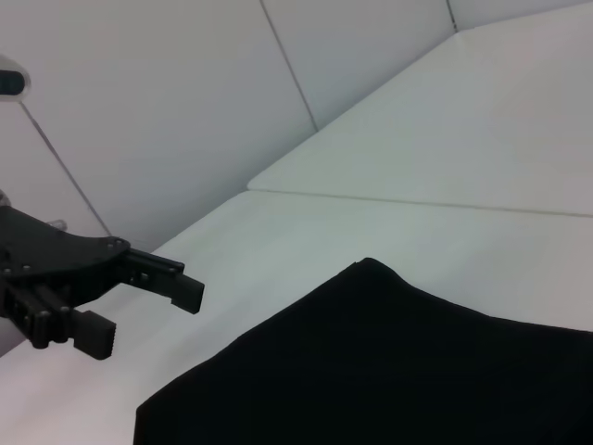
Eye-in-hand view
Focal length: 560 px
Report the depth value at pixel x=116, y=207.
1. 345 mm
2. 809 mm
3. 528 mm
2.
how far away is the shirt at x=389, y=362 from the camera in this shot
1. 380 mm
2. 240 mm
1.
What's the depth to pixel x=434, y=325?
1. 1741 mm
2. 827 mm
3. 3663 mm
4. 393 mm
4.
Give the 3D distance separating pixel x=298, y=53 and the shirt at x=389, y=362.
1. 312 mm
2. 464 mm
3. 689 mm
3.
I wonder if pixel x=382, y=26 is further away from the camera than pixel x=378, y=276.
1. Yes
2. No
1.
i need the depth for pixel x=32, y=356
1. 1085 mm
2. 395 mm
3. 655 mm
3.
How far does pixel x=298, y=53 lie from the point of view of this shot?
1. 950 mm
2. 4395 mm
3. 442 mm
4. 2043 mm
1.
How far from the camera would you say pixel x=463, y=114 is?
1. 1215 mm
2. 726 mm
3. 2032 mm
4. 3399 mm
2.
